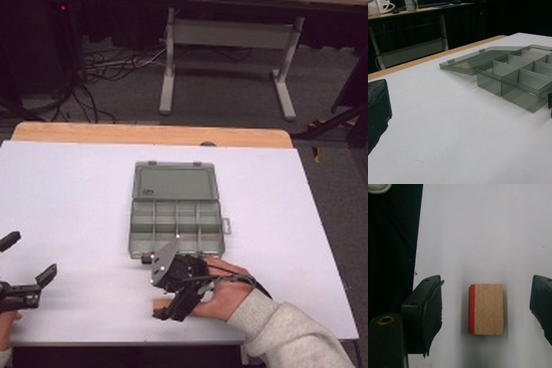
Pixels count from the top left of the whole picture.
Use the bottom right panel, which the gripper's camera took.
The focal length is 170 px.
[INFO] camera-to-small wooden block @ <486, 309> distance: 11.8 centimetres.
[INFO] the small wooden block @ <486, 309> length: 3.5 centimetres.
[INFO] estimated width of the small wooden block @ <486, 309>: 2.5 centimetres.
